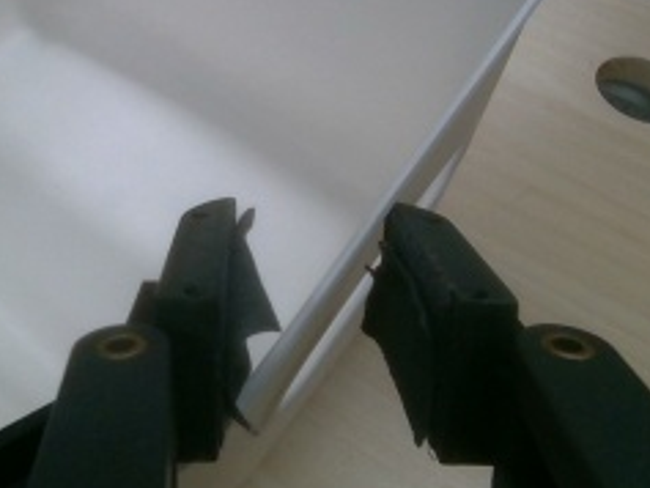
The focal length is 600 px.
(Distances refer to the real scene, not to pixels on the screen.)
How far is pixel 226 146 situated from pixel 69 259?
88 millimetres

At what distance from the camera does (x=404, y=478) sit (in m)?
0.225

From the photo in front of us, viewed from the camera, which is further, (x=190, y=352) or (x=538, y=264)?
(x=538, y=264)

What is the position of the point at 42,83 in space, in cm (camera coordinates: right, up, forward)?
(-14.4, 8.2, 28.5)

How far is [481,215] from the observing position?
0.939 feet

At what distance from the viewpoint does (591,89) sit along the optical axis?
1.095 feet

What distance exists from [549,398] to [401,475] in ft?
0.576

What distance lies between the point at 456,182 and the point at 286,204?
0.085 m

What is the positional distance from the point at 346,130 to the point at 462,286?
190 millimetres

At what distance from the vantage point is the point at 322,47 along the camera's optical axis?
243 millimetres

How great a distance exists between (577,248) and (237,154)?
16.1 cm

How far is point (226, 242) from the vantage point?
0.086 metres

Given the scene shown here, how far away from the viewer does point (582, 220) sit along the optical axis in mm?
291

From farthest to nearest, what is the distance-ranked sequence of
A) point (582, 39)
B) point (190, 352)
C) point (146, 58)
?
1. point (582, 39)
2. point (146, 58)
3. point (190, 352)

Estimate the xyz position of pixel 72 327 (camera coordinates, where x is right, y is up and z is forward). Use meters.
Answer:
(-0.101, -0.034, 0.231)

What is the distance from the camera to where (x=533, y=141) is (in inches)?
12.27

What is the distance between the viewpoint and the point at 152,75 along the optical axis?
288 mm

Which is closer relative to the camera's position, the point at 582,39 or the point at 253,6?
the point at 253,6

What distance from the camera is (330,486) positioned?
0.723 feet

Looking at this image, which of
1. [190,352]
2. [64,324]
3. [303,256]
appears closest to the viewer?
[190,352]

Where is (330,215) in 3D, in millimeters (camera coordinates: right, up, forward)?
(2, 13, 268)

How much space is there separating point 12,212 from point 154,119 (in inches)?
3.13
